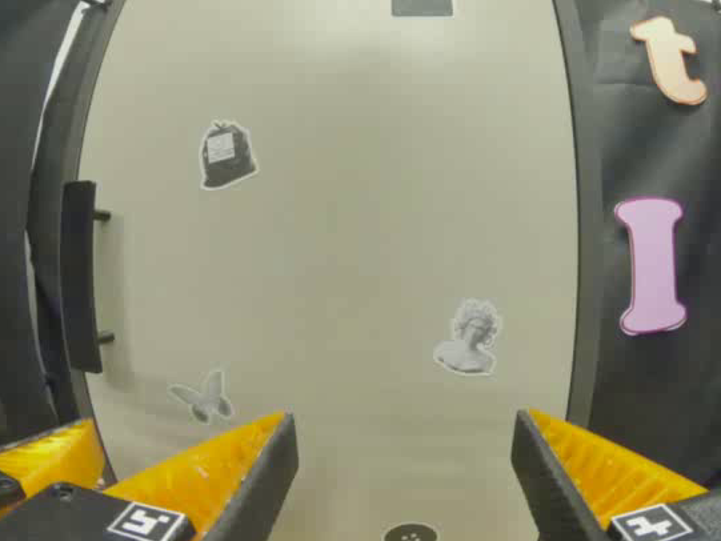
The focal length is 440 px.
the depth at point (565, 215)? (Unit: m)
0.232
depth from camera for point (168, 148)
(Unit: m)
0.266
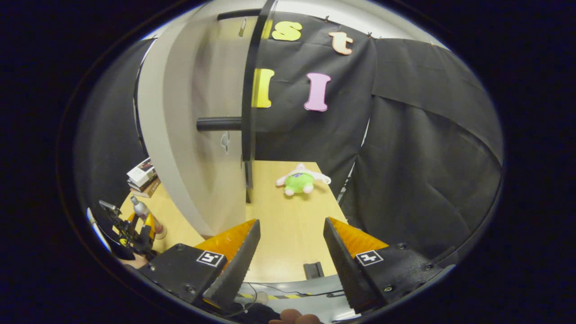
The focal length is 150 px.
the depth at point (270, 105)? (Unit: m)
0.717
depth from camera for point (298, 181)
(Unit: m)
0.577
